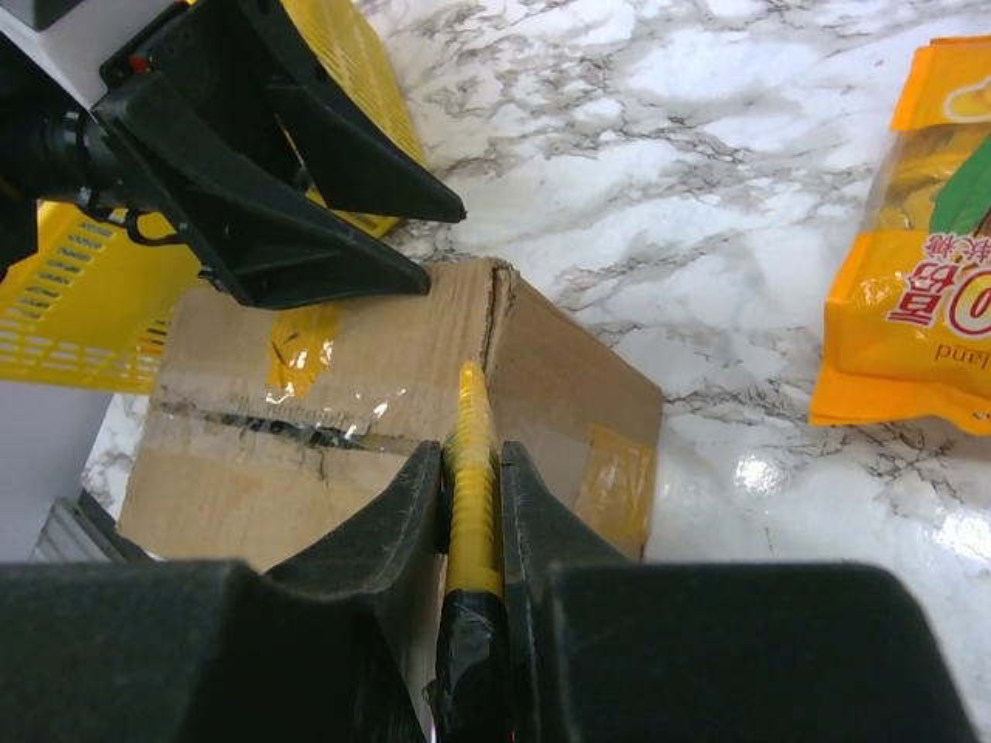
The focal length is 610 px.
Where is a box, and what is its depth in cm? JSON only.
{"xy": [290, 414], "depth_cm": 28.1}
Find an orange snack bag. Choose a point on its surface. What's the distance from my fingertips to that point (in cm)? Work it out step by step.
Where the fingertips would meet: pixel (474, 455), depth ≈ 14.9 cm
Orange snack bag: pixel (906, 355), depth ≈ 25.7 cm
Ahead = object depth - fingertip depth = 25.7 - 14.9 = 10.8 cm
Right of the fingertips ≈ 18.0 cm
Down from the fingertips ≈ -2.8 cm
Total distance = sqrt(ahead^2 + right^2 + down^2) = sqrt(10.8^2 + 18.0^2 + (-2.8)^2) = 21.2 cm
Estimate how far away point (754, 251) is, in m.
0.366
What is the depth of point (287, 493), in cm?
26.8
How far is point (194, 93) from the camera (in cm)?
22.5
